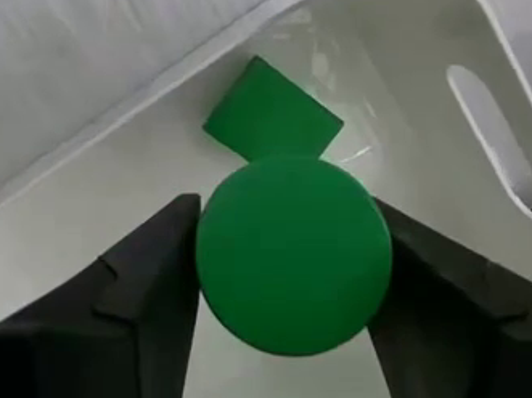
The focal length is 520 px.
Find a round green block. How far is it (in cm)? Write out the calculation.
Location: (293, 199)
Edge pixels: (294, 158), (294, 355)
Apparent size = 355 - 158 = 197 px
True size ≈ 2.9 cm
Depth = focal length · true size / apparent size = 520 · 2.9 / 197 = 7.7 cm
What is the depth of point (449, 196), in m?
0.210
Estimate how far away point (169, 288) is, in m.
0.073
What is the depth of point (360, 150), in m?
0.202
